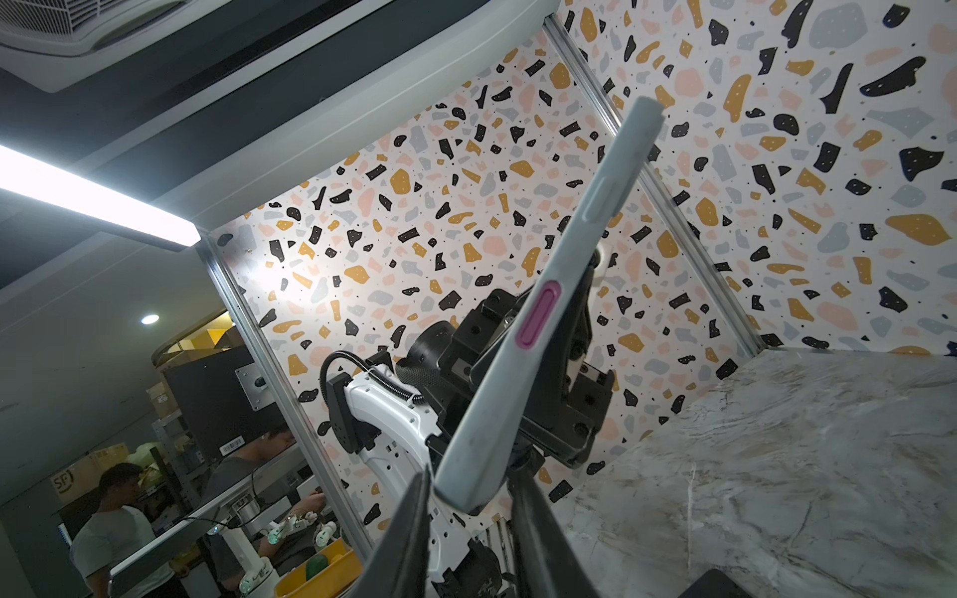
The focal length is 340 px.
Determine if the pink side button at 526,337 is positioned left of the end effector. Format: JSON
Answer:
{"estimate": false}
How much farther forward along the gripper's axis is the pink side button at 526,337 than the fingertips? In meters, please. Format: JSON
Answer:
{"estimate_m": 0.015}
